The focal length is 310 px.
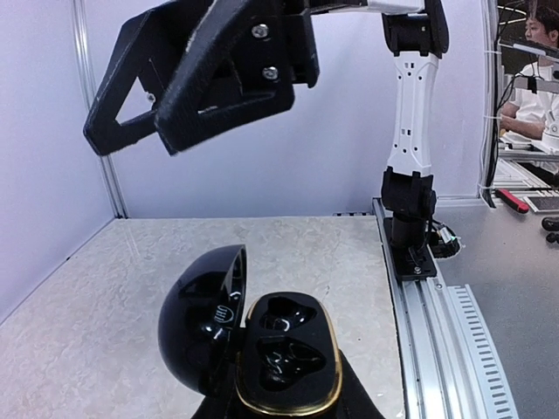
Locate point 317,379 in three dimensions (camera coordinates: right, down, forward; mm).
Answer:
(9, 41, 67)

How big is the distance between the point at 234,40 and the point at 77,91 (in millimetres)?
835

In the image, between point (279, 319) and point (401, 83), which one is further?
point (401, 83)

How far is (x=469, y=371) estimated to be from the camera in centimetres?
28.2

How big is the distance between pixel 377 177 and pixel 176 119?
26.65 inches

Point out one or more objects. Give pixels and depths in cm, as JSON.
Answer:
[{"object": "rail", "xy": [424, 325], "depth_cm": 36.5}, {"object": "black charging case", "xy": [287, 356], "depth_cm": 7.3}]

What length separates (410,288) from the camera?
17.22 inches

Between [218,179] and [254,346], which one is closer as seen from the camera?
[254,346]

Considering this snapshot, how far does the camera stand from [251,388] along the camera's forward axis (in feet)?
0.210

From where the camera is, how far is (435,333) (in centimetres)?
34.8

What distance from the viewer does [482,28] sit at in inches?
19.96

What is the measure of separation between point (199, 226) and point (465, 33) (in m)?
0.768

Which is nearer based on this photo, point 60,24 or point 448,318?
point 448,318

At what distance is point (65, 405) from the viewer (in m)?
0.277

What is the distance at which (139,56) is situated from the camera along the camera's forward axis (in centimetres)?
12.3

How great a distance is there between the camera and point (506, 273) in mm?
416

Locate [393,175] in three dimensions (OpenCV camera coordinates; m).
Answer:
(0.179, -0.055, 0.466)

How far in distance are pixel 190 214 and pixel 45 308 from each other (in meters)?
0.477
